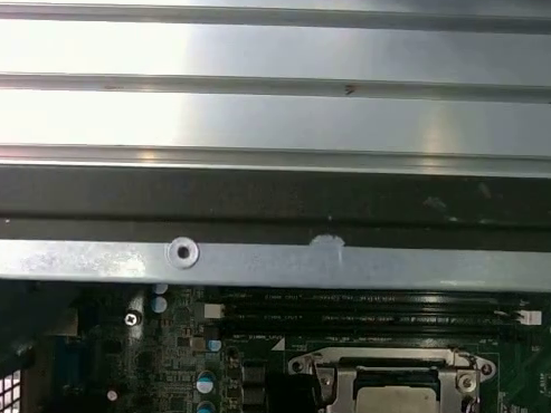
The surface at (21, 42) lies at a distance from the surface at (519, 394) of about 322 mm.
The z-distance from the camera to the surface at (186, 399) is 212 mm.
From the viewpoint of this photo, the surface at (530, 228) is 72 mm away.
